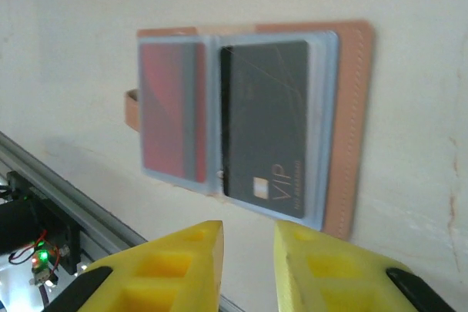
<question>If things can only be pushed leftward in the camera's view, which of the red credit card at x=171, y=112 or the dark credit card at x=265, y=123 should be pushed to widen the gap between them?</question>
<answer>The red credit card.</answer>
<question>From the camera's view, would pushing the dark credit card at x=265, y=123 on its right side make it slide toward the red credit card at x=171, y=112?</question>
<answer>Yes.</answer>
